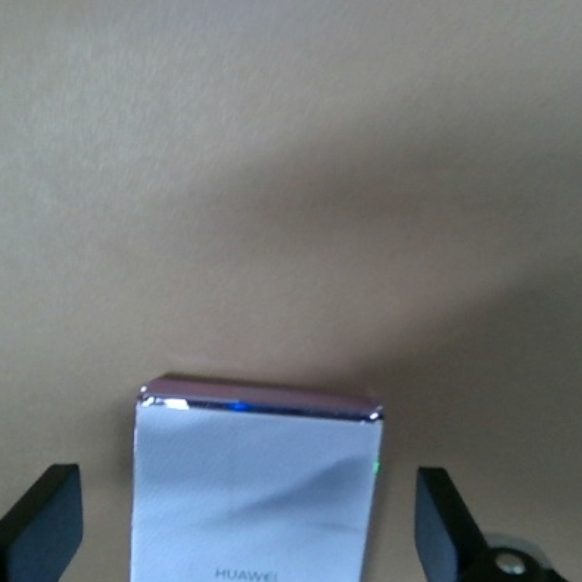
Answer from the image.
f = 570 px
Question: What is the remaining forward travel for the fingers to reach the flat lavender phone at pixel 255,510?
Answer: 0.7 cm

